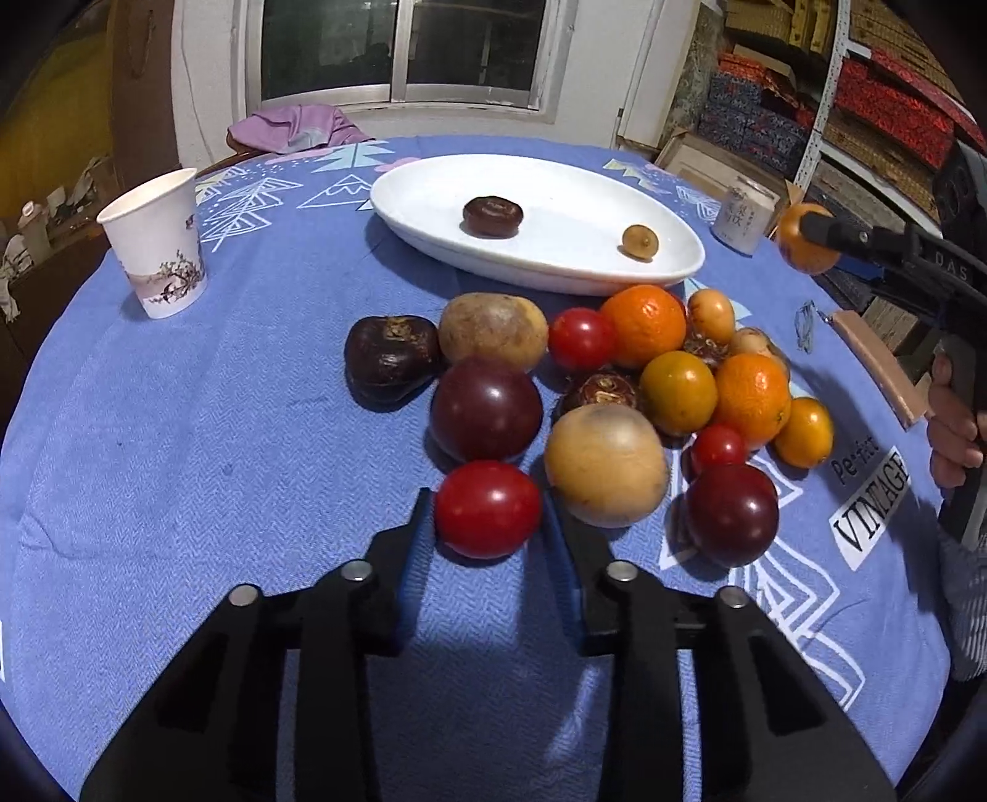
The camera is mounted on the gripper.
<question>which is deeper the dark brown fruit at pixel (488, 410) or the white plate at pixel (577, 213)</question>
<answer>Looks like the white plate.</answer>
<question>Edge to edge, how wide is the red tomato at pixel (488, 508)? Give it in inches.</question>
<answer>Best guess: 1.3 inches.</answer>
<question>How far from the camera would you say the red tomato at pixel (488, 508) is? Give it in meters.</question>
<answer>It's 0.105 meters away.</answer>
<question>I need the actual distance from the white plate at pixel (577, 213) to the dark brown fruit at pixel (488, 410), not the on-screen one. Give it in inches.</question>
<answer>~11.0 inches</answer>
